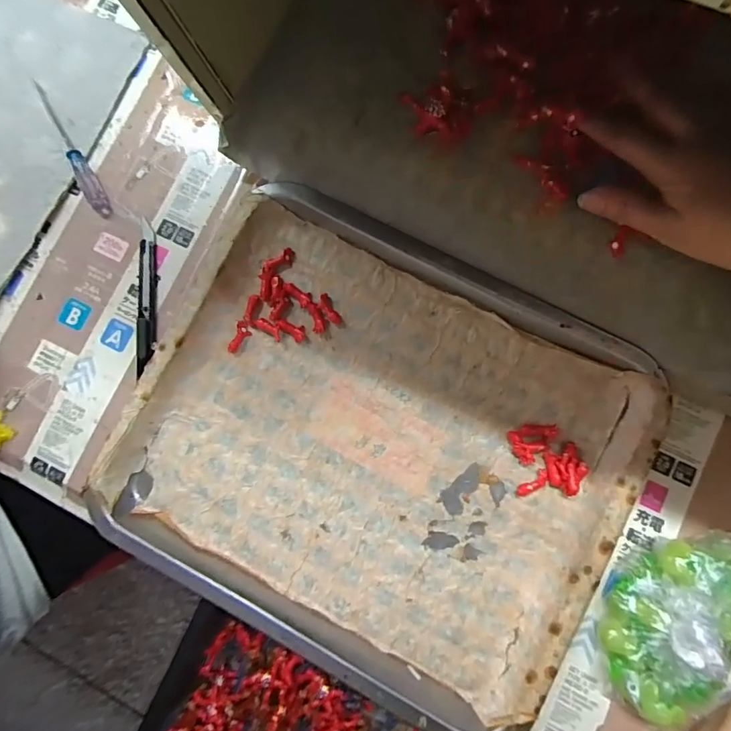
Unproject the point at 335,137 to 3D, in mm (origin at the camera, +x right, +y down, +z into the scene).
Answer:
(-20, -161, 301)

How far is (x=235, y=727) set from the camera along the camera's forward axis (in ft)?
1.696

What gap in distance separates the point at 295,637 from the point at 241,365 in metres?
0.174

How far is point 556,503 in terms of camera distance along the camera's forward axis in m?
0.298

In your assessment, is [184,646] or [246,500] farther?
[184,646]

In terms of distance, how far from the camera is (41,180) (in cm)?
33.9

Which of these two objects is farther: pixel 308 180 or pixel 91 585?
pixel 91 585

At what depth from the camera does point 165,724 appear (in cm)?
52.8

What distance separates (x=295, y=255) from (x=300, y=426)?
120 millimetres

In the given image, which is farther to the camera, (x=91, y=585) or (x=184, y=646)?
(x=91, y=585)

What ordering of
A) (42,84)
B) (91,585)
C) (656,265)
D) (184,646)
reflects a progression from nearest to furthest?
(656,265), (42,84), (184,646), (91,585)

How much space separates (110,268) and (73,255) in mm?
31

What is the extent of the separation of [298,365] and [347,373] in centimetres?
3.5

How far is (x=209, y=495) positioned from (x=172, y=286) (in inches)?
5.94

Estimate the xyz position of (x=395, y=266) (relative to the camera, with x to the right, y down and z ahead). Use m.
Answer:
(0.022, -0.071, 0.306)

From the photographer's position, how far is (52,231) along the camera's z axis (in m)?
0.343

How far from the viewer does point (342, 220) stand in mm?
303

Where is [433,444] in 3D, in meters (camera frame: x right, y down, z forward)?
(0.047, 0.051, 0.307)

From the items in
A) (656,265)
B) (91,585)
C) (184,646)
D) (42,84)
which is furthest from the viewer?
(91,585)

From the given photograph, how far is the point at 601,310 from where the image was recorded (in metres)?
0.279

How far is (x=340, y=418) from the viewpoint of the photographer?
314mm

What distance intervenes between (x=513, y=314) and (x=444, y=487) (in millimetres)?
124

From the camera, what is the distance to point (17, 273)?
0.342m
